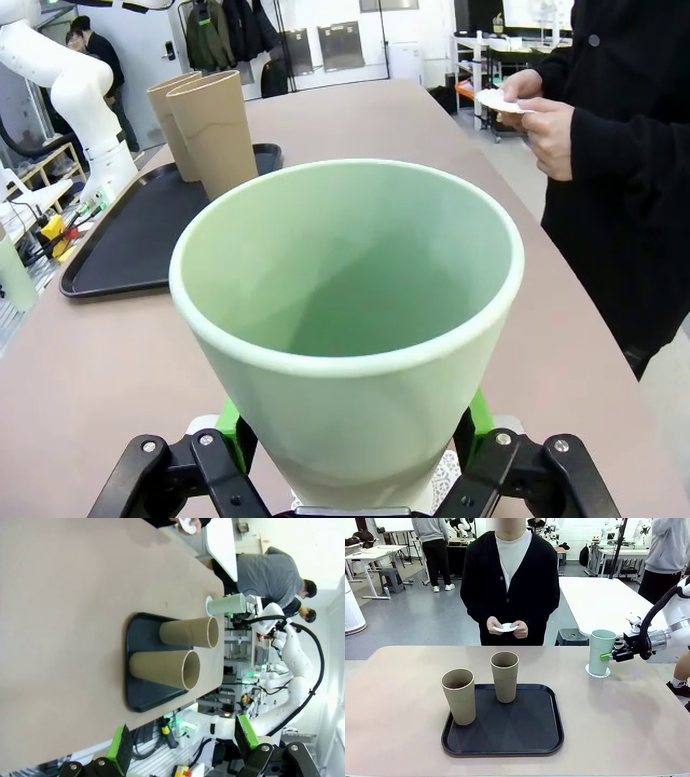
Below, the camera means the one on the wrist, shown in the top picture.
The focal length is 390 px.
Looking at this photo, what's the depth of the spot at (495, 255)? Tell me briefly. Seen from the camera, the spot at (495, 255) lies at a depth of 9.3cm.
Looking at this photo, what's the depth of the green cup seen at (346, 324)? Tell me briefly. Seen from the camera, the green cup seen at (346, 324) lies at a depth of 15.0cm.
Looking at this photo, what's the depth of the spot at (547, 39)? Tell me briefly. Seen from the camera, the spot at (547, 39) lies at a depth of 239.4cm.
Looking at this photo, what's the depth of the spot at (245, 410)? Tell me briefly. Seen from the camera, the spot at (245, 410) lies at a depth of 8.5cm.
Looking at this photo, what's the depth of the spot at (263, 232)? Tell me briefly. Seen from the camera, the spot at (263, 232) lies at a depth of 11.9cm.
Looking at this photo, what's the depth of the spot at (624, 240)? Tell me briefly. Seen from the camera, the spot at (624, 240) lies at a depth of 41.1cm.
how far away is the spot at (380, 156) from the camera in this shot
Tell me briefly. The range from the camera to the spot at (380, 156) is 52.8cm.
